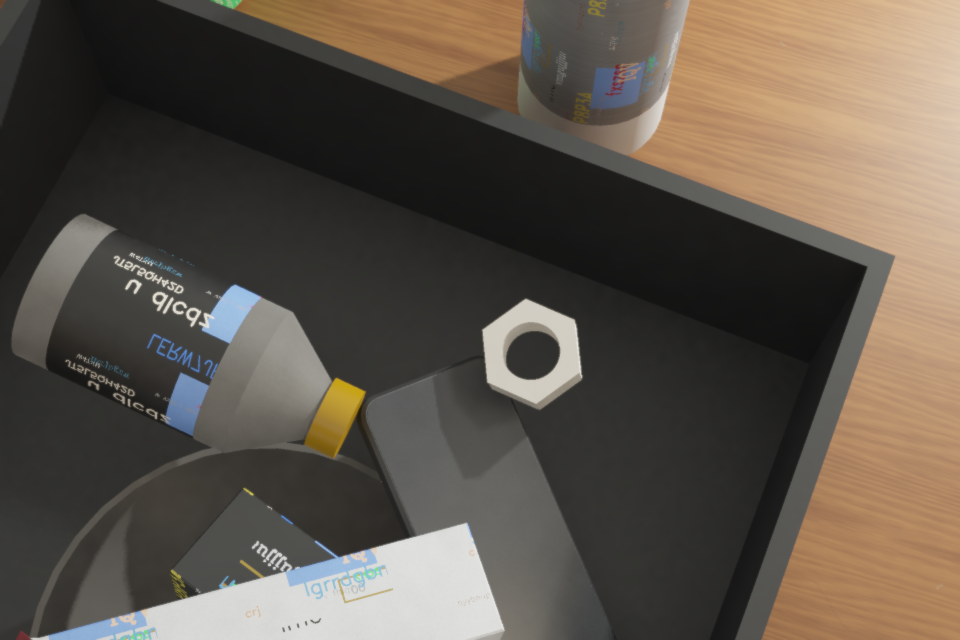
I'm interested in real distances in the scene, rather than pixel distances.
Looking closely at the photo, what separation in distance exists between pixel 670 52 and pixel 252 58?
193 millimetres

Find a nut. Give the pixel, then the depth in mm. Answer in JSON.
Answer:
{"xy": [522, 323], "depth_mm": 649}

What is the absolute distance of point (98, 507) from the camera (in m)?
0.72

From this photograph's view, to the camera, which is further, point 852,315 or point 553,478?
point 553,478

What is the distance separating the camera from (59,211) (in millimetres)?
778

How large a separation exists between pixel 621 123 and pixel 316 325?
17.9 cm

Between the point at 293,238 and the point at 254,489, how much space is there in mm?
142

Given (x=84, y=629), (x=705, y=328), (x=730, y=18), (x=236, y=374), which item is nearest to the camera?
(x=84, y=629)

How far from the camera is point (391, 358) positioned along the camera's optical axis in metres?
0.75

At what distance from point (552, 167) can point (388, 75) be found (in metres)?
0.08

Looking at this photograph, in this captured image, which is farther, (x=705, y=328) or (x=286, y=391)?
(x=705, y=328)

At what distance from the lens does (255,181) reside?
2.578 ft

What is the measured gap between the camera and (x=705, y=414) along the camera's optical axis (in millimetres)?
742

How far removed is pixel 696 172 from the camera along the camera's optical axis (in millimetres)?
794

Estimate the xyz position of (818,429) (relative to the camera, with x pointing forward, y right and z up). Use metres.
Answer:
(0.617, 0.135, -0.044)

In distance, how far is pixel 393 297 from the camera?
763 millimetres

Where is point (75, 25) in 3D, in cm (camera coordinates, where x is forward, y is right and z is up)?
(73.9, -19.3, 14.0)

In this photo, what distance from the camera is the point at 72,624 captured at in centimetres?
66.6
